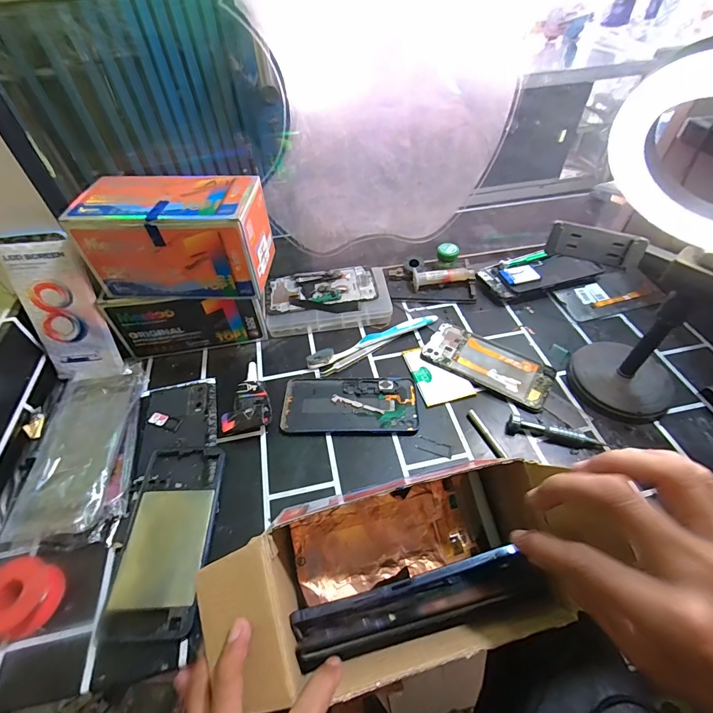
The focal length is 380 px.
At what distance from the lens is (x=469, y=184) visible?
51.6cm

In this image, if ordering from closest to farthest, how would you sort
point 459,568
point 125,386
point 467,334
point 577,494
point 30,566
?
point 577,494 → point 459,568 → point 30,566 → point 125,386 → point 467,334

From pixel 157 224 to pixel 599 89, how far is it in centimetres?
51.7

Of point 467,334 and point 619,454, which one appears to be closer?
point 619,454

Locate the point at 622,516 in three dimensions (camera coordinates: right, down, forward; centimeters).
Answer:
(12.5, 7.5, 17.9)

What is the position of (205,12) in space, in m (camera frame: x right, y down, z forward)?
(-0.137, -0.312, 0.345)

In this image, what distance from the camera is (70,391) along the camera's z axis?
0.433 metres

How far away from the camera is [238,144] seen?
43.0cm

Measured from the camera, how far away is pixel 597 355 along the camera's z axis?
1.480 ft

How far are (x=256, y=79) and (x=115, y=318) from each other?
1.003 feet

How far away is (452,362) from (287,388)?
0.203 meters

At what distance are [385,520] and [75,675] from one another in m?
0.260

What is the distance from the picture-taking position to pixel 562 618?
0.760ft

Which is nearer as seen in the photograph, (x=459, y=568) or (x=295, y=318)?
(x=459, y=568)

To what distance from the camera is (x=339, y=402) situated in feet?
1.444

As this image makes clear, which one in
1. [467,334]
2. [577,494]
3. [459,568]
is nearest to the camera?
[577,494]

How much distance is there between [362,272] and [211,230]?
242 millimetres

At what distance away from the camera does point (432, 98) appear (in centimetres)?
43.6

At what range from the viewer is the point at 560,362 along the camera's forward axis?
46.8 centimetres

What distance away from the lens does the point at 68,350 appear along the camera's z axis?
1.490ft

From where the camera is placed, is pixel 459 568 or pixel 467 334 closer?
pixel 459 568

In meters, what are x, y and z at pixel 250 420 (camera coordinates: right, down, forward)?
(-0.114, 0.068, 0.408)

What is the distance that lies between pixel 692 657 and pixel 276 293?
1.641 ft
